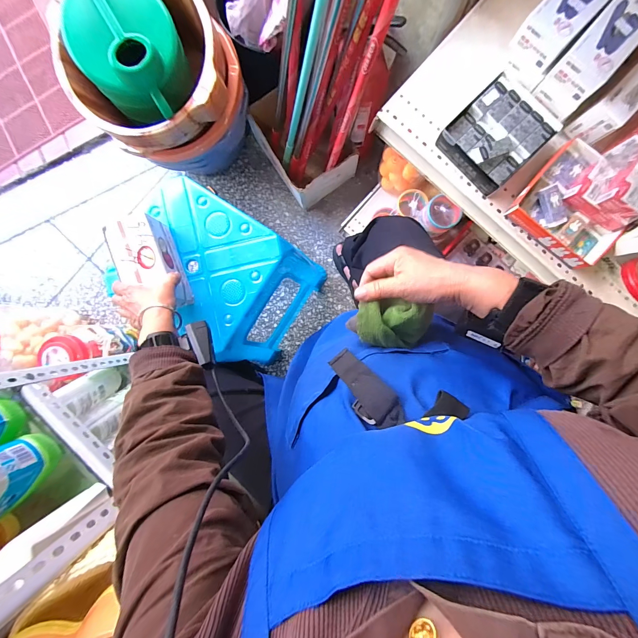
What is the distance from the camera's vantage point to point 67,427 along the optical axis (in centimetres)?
52.5

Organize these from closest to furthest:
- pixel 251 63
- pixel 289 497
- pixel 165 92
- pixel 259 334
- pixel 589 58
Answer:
pixel 289 497, pixel 589 58, pixel 165 92, pixel 259 334, pixel 251 63

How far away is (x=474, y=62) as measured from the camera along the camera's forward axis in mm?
444

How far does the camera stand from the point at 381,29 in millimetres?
509

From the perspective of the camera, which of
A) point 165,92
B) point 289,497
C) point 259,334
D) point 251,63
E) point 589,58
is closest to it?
point 289,497

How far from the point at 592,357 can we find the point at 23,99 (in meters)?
1.845

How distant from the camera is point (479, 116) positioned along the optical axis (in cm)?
42.6

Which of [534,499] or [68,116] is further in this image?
[68,116]

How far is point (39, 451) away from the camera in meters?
0.469

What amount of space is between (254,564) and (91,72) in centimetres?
93.3

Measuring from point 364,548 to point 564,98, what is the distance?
58.0 cm

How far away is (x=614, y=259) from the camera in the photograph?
1.436ft

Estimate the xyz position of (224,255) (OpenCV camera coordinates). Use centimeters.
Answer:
(-18.3, -12.2, 58.9)

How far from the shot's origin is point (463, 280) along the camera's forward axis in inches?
12.09

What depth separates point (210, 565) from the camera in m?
0.218

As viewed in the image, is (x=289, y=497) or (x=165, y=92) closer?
(x=289, y=497)

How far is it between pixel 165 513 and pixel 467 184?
0.542m

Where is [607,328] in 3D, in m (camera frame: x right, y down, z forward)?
(0.243, 0.008, 0.256)

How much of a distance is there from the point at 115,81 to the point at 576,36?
2.666ft

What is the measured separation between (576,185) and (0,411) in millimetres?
907

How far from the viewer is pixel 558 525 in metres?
0.137

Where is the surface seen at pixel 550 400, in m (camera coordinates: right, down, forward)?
(0.248, 0.087, 0.324)

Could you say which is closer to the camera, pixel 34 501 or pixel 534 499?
pixel 534 499
